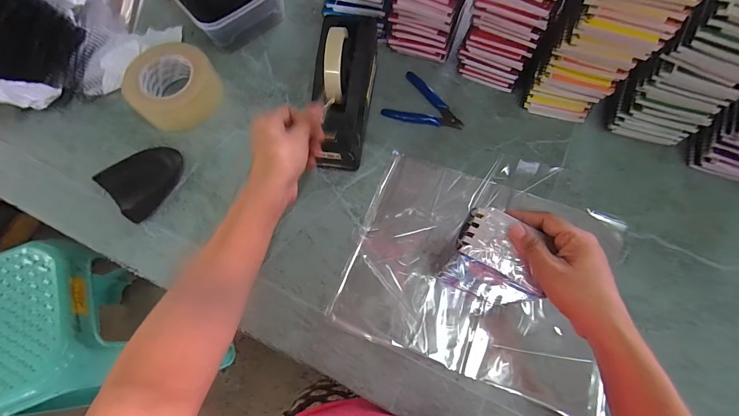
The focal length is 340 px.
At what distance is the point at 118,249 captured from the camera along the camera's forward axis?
0.473m

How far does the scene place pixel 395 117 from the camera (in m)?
0.527

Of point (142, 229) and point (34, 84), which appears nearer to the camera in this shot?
point (142, 229)

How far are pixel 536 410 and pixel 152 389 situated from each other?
15.50 inches

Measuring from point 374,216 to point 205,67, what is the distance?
35.2 centimetres

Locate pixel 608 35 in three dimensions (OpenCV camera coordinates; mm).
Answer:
(279, -201, 393)

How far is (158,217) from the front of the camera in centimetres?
48.5

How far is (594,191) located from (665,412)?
302 mm

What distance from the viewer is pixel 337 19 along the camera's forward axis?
19.00 inches

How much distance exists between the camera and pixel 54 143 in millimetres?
536

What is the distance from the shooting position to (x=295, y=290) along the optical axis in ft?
1.456

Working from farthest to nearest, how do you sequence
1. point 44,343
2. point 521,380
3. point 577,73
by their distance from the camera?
point 44,343
point 521,380
point 577,73

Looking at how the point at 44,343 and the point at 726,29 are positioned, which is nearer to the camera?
the point at 726,29

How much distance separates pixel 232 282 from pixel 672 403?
349 millimetres

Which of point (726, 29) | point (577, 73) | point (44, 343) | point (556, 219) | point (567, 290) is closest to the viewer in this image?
point (567, 290)

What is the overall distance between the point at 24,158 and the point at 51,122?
2.70 inches

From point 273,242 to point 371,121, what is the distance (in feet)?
0.772

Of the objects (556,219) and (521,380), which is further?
(521,380)

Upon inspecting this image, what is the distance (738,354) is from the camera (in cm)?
39.7

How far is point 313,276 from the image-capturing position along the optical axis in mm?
452

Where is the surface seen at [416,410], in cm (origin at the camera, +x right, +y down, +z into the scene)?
(5.4, 23.4, 39.1)

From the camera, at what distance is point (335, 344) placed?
42.0 centimetres

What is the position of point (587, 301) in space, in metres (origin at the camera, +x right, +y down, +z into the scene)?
(0.172, 0.074, 0.267)
